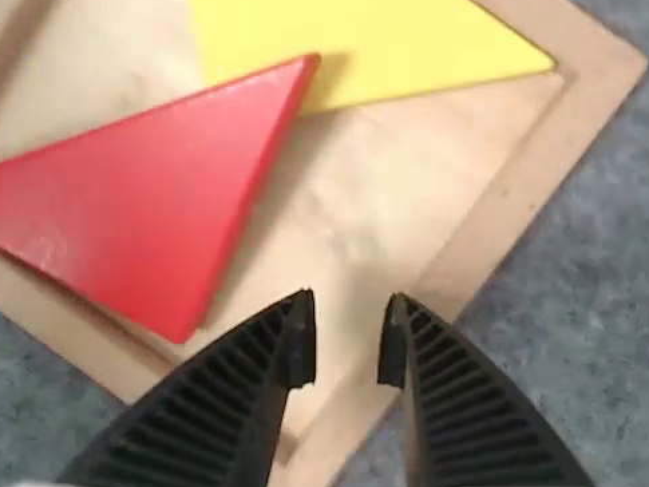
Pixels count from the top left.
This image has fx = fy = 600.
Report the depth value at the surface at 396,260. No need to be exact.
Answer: 135 millimeters
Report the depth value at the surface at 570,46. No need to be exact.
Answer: 120 millimeters
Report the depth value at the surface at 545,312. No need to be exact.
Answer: 133 millimeters
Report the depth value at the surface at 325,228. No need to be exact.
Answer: 136 millimeters
